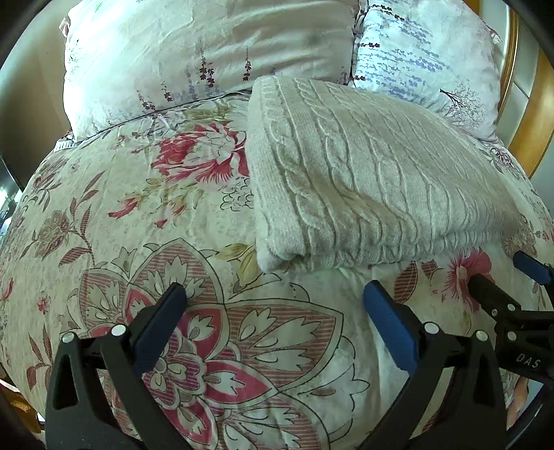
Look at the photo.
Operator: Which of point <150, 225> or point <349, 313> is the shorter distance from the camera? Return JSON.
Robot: {"estimate": "point <349, 313>"}
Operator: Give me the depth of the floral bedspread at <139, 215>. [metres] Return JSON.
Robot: {"estimate_m": 0.147}
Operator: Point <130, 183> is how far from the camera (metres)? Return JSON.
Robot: {"estimate_m": 0.171}
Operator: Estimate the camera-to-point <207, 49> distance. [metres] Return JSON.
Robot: {"estimate_m": 0.194}
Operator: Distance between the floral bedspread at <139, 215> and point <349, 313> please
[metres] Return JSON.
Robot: {"estimate_m": 0.167}
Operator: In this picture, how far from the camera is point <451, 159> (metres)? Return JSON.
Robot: {"estimate_m": 0.125}
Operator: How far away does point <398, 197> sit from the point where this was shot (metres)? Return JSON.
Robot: {"estimate_m": 0.109}
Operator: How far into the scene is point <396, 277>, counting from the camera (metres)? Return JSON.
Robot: {"estimate_m": 0.116}
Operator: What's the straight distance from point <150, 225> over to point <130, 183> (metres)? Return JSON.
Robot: {"estimate_m": 0.072}
